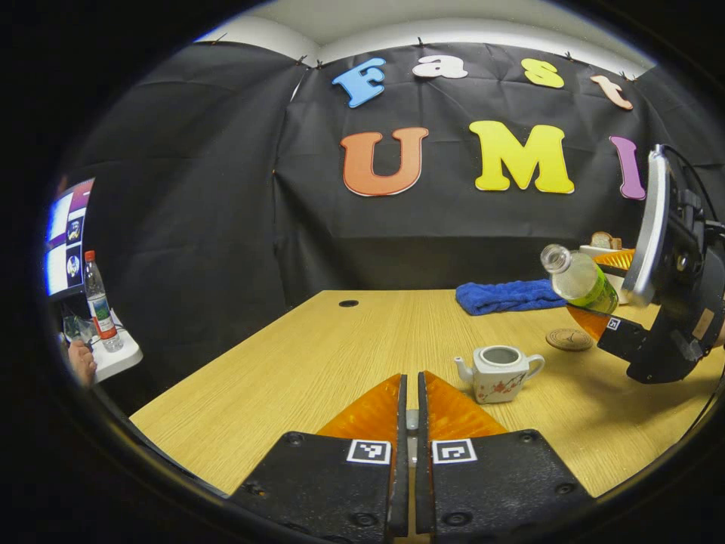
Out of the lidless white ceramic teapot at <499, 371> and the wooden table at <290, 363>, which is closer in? lidless white ceramic teapot
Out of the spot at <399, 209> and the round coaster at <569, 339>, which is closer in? round coaster at <569, 339>
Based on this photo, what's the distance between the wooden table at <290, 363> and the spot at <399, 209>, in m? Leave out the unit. 0.539
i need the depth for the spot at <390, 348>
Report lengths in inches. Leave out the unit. 13.7
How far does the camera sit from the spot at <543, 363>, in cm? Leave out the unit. 17.6
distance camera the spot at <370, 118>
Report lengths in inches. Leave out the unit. 26.7
